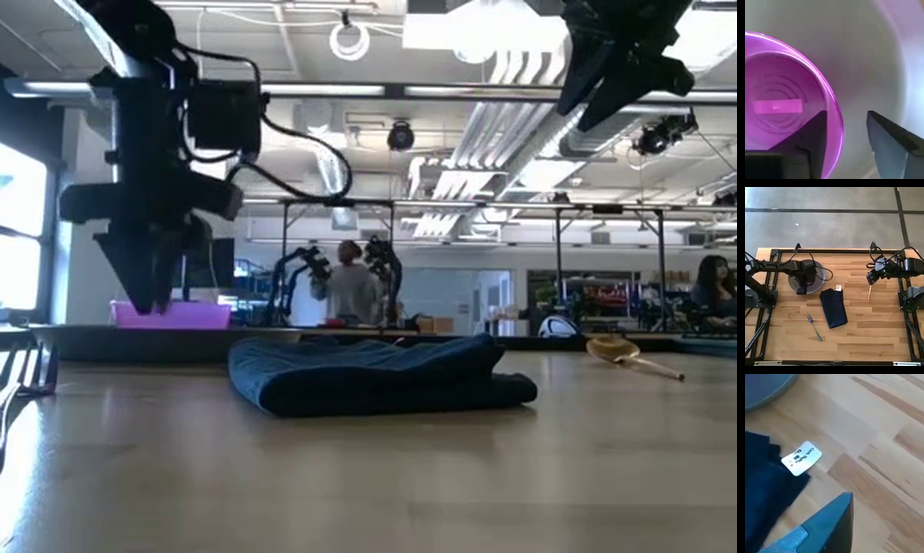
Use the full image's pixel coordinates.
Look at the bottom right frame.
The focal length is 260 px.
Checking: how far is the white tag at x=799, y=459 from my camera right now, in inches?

15.2 in

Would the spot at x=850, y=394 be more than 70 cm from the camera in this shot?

no

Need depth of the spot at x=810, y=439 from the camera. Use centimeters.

39.3 cm

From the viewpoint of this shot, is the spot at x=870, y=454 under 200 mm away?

no

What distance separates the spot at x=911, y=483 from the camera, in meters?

0.335 m

